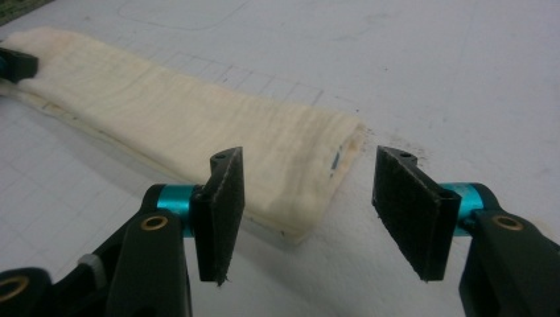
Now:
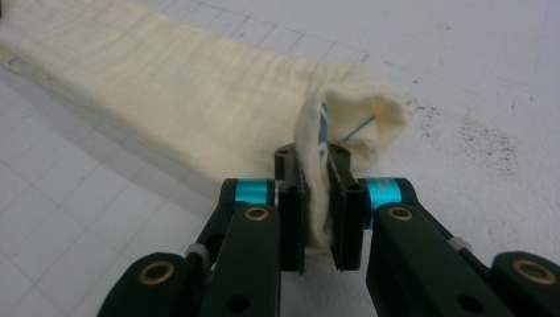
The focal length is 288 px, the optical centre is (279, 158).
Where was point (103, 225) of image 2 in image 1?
[113, 225]
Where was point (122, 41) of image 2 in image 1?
[131, 88]
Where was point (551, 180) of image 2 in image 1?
[452, 179]
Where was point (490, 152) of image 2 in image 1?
hidden
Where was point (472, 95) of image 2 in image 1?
[400, 119]
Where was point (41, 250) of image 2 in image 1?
[65, 245]
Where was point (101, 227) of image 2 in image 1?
[111, 227]
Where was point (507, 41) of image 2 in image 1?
[430, 78]
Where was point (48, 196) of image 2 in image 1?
[70, 206]
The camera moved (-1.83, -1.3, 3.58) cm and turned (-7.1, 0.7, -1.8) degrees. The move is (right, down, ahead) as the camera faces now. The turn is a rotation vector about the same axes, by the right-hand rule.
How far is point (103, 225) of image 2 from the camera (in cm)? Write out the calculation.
Match in image 1: (113, 225)
Lens distortion: small
With the camera's turn undone = (113, 225) rotated by (7.1, -0.7, 1.8) degrees = (110, 183)
Parallax in y = 183 - 225 = -42 px
Pixels from centre = 183 - 158 = 25 px
Depth = (focal length * move down - pixels from centre * move ahead) / parallax = (288 * (-1.3) - 25 * 3.58) / (-42) = (-374.4 - 89.5) / (-42) = -463.9 / (-42) = 11.0 cm
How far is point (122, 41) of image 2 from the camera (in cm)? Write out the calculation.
Match in image 1: (131, 88)
Lens distortion: small
With the camera's turn undone = (131, 88) rotated by (7.1, -0.7, 1.8) degrees = (123, 43)
Parallax in y = 43 - 41 = 2 px, too small to triangulate
Depth: about 14.9 cm
